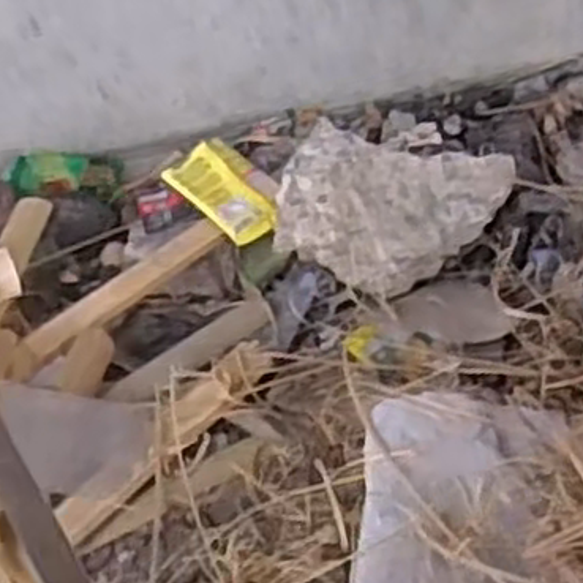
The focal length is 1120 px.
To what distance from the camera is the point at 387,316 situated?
42.90 inches

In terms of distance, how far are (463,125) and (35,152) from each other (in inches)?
18.14

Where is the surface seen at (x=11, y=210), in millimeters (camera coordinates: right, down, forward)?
(-281, -81, 1146)

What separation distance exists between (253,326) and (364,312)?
0.110 m

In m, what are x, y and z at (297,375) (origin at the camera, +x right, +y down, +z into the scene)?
(0.006, 0.079, 1.056)

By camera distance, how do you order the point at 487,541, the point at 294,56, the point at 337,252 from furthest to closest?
the point at 294,56
the point at 337,252
the point at 487,541

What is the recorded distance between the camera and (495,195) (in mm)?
1103

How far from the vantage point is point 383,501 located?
0.847m

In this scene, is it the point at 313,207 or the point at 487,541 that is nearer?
the point at 487,541

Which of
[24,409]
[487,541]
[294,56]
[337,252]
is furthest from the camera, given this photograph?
[294,56]

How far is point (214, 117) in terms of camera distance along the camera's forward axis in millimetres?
1218

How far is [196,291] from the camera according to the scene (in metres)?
1.150

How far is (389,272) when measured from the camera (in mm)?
1080

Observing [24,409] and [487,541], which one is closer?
[487,541]

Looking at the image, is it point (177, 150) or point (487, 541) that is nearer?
point (487, 541)

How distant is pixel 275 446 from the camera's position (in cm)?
97.4

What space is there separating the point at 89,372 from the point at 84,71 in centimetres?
32.6

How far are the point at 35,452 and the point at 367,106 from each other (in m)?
0.556

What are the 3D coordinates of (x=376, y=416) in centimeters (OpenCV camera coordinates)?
(6.9, 10.0, 89.7)

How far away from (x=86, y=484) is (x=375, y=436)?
24.1 centimetres

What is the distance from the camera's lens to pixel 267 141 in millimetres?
1236

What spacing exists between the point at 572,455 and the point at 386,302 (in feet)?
1.025

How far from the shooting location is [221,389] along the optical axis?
1010 millimetres
